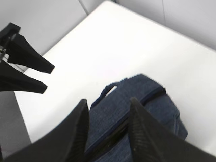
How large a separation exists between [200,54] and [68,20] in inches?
23.48

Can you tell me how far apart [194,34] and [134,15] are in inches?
10.02

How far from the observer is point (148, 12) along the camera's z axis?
67.2 cm

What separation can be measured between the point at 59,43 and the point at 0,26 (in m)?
0.244

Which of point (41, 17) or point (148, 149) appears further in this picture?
point (41, 17)

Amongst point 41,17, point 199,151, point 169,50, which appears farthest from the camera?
point 41,17

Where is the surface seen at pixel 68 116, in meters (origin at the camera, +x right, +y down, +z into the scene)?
(-0.022, 0.023, 0.091)

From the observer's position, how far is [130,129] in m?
0.105

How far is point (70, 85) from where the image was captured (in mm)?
627

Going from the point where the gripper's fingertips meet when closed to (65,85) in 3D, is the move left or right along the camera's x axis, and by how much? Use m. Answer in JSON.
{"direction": "left", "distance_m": 0.165}

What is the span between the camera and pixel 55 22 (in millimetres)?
770

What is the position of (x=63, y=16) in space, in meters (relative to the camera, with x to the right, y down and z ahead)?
(-0.211, -0.274, 0.780)

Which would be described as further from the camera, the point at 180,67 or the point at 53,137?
the point at 180,67

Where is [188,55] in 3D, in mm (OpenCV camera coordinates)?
(233, -58, 490)

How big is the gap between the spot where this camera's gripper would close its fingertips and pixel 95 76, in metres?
0.478

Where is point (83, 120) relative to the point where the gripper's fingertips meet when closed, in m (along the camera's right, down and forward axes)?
(-0.014, 0.002, -0.022)

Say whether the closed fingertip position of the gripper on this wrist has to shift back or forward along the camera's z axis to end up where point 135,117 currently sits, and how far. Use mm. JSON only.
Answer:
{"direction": "back", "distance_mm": 28}

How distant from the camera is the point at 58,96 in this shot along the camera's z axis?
0.625 meters

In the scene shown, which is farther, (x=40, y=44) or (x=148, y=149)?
(x=40, y=44)

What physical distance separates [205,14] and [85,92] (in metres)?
0.425

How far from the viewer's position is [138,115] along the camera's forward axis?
9.1 centimetres

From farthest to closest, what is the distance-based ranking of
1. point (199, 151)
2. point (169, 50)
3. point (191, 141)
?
point (169, 50) → point (191, 141) → point (199, 151)

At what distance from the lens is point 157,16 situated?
2.113 feet

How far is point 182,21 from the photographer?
1.765 ft

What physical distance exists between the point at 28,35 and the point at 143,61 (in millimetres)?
521

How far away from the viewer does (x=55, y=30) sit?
0.793 metres

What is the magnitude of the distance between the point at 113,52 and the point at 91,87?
16.0 centimetres
